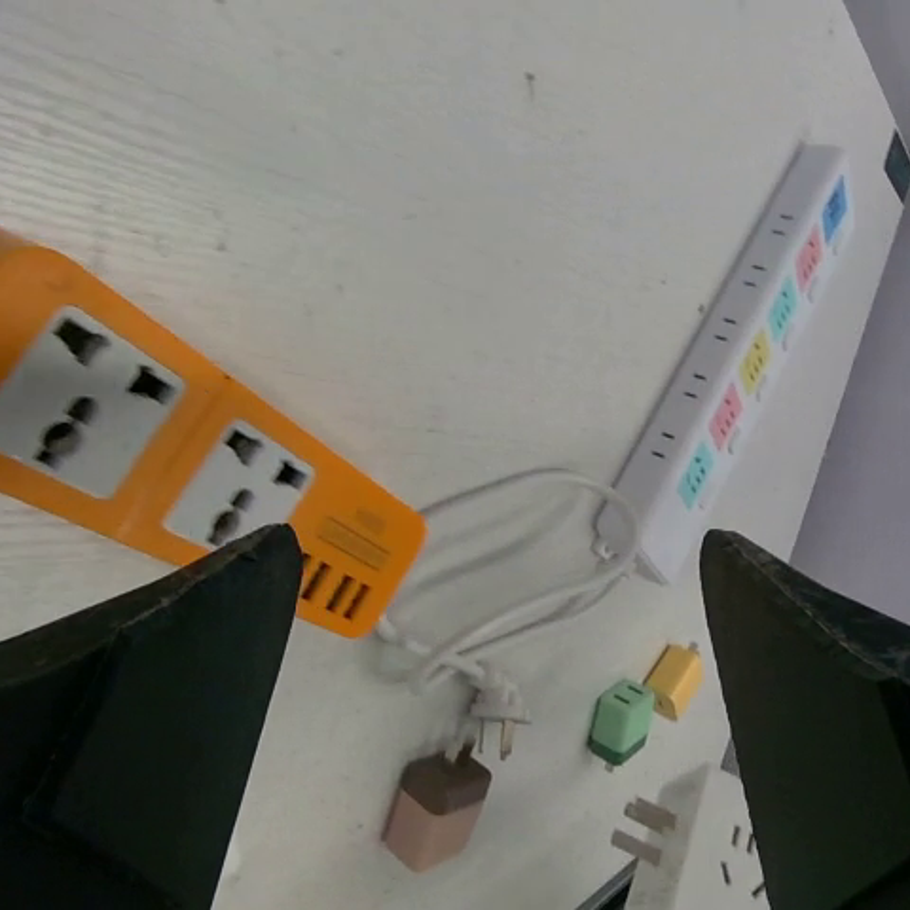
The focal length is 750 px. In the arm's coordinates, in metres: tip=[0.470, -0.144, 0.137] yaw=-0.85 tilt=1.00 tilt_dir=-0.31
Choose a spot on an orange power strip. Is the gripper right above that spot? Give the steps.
Orange power strip: pixel (141, 427)
Going straight down, the gripper lands at: (245, 441)
Gap right in the picture ≈ -0.025 m
Gap up in the picture ≈ 0.013 m
Picture right, in the arm's axes = (cos(yaw), sin(yaw)) = (cos(-0.85), sin(-0.85)) = (0.660, -0.751)
Picture up, in the arm's axes = (-sin(yaw), cos(yaw)) = (0.751, 0.660)
Move = gap right * picture right + gap up * picture up = -0.025 * (0.660, -0.751) + 0.013 * (0.751, 0.660) = (-0.007, 0.027) m
Target = tip + move = (0.470, -0.144) + (-0.007, 0.027) = (0.463, -0.117) m
Length of the move = sqrt((-0.007)^2 + 0.027^2) = 0.028 m
Lined up (within 0.02 m)? 0.028 >= 0.02, so no
